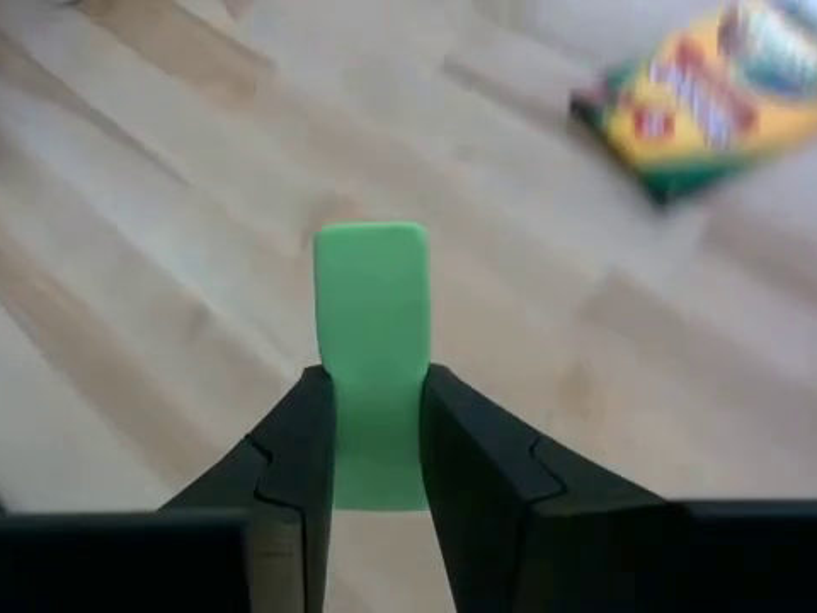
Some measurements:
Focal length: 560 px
required jaw opening for the small bright green block (m)	0.02
the small bright green block distance from lens (m)	0.10
the small bright green block end-to-end length (m)	0.05
